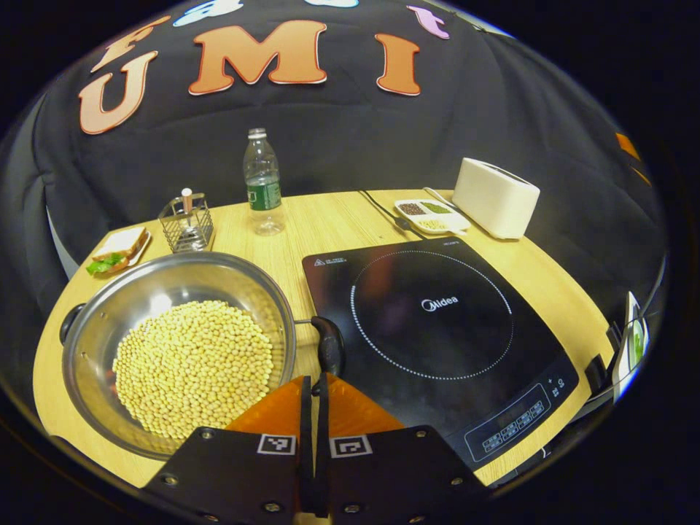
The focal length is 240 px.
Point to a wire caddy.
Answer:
(185, 223)

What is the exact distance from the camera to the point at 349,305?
0.776 feet

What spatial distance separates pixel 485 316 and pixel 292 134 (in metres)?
0.624

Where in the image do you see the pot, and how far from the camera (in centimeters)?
(179, 350), 19.8 centimeters

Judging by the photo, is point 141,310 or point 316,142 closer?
point 141,310

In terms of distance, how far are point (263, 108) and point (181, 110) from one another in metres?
0.237

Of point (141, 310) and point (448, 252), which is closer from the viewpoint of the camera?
point (141, 310)

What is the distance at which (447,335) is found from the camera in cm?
21.3

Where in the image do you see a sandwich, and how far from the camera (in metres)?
[118,250], 0.285 metres

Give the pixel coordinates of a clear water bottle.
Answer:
(264, 183)

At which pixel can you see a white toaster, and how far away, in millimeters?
(495, 197), 430 millimeters

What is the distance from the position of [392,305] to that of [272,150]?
1.129 feet

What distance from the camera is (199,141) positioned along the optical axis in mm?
457

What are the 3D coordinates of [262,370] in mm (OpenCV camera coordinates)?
(-84, 125, 200)

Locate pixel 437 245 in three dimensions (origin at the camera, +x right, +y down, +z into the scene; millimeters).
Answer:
(136, -30, 341)

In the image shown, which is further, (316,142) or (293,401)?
(316,142)

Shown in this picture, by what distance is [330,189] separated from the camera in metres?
0.683

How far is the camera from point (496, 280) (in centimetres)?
28.6

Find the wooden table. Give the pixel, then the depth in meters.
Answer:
(321,226), 0.469 meters

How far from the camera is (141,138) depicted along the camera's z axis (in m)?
0.362

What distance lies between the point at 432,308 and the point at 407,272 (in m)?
0.064

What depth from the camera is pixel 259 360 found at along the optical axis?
0.209m

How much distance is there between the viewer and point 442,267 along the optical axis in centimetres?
29.8
